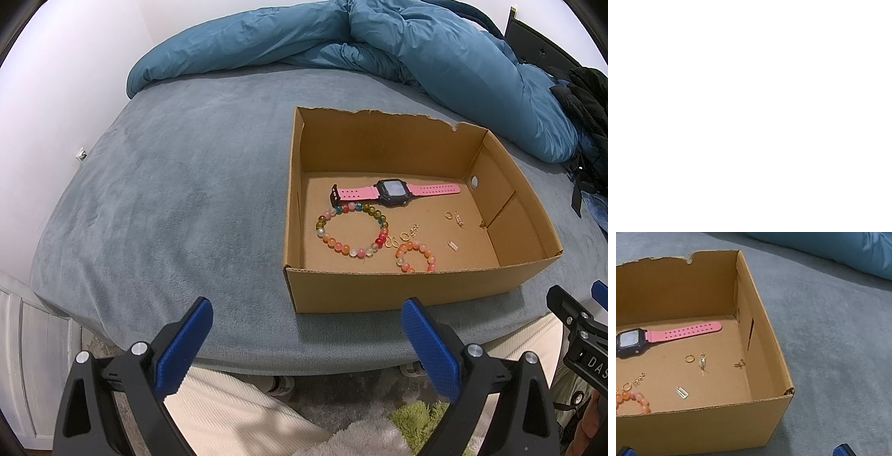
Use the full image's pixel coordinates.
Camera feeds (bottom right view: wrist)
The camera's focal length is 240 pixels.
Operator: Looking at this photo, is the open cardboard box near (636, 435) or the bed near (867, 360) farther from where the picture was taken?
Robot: the bed
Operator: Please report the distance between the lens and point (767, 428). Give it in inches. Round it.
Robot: 8 in
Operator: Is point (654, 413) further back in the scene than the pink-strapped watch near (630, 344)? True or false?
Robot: false
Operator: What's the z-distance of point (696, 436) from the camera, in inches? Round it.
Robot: 7 in
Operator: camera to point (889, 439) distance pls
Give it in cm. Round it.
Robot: 24 cm
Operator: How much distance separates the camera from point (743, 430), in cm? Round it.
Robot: 19 cm
